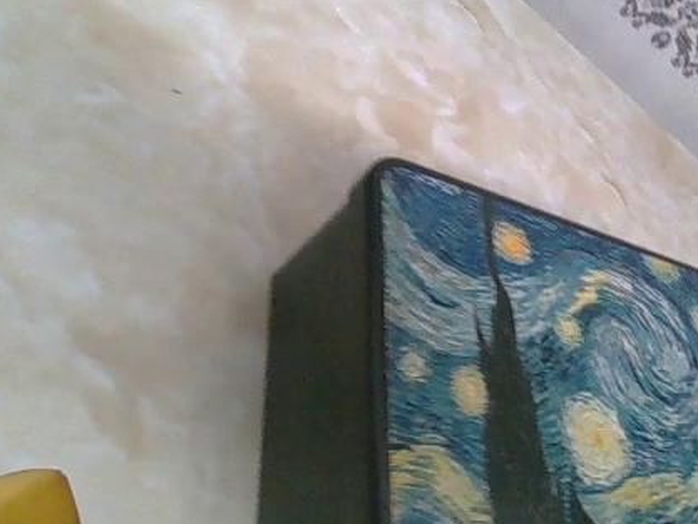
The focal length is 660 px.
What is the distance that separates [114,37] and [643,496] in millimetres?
279

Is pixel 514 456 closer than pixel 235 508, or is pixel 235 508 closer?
pixel 514 456

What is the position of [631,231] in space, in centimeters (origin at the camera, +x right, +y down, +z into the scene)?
(19.4, -2.1, 43.7)

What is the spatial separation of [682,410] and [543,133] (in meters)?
0.237

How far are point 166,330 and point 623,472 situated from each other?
0.558ft

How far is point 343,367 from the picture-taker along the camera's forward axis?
0.198 metres

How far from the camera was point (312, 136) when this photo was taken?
1.074ft

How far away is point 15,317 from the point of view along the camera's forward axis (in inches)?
8.93

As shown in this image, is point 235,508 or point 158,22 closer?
point 235,508

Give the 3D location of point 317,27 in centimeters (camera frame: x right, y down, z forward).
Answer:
(-1.7, -12.8, 36.3)

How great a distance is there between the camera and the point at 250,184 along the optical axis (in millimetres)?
297

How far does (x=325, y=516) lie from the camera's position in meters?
0.189

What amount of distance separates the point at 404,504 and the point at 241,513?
0.284ft

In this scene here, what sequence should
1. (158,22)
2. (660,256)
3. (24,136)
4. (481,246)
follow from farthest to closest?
(158,22)
(660,256)
(24,136)
(481,246)

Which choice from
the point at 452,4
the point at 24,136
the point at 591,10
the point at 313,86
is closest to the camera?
the point at 24,136

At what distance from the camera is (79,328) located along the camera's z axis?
235mm

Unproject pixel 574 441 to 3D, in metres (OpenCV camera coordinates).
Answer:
(0.074, 0.059, 0.210)

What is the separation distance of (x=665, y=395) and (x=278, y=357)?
0.149 metres

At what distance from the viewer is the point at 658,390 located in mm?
242

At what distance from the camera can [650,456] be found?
0.225 meters

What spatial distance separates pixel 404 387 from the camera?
186 millimetres

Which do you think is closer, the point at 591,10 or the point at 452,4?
the point at 452,4

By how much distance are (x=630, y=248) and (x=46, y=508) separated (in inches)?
9.68
